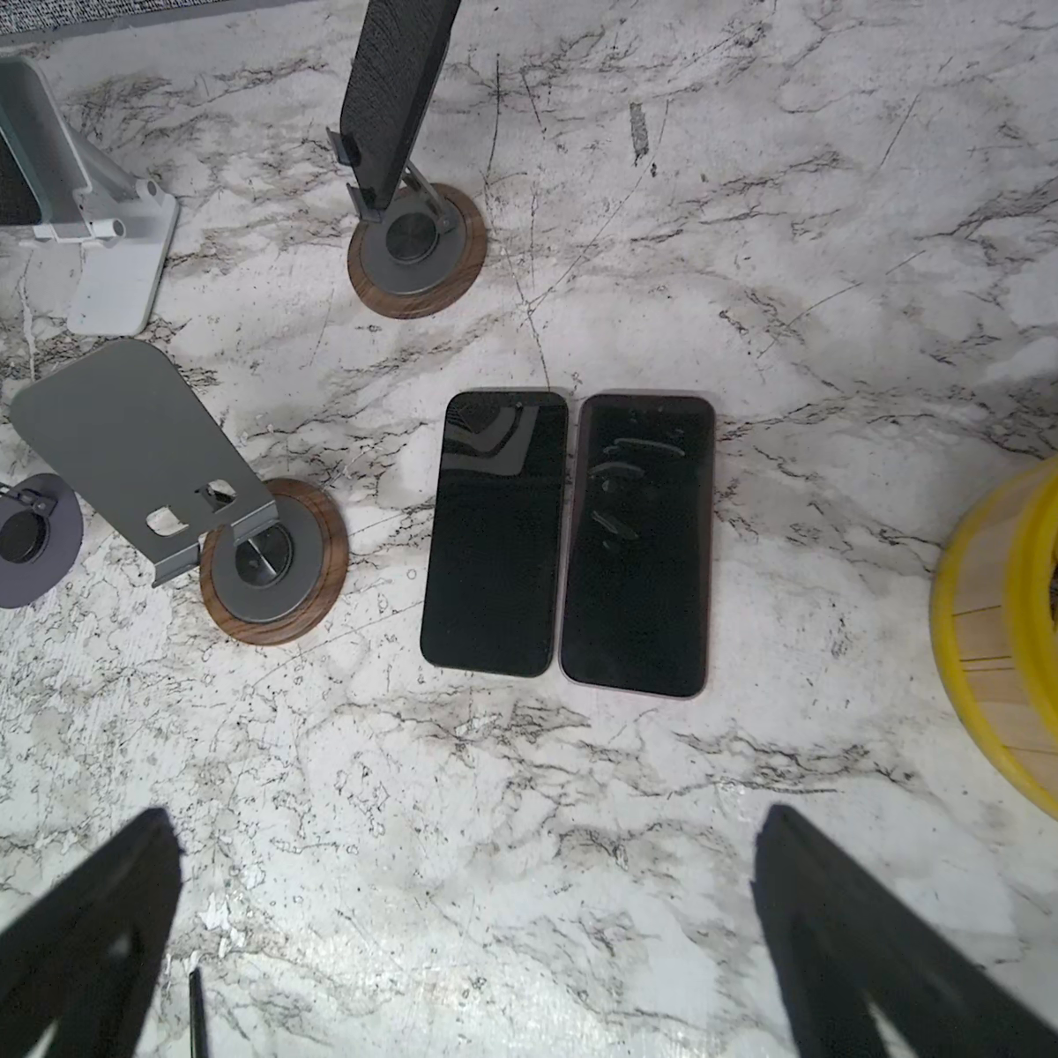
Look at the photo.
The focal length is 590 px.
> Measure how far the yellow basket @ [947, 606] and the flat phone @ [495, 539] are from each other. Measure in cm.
~21.1 cm
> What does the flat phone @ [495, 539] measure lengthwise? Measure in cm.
~14.9 cm
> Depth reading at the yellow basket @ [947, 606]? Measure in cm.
~26.5 cm
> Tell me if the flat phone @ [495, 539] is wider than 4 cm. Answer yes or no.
yes
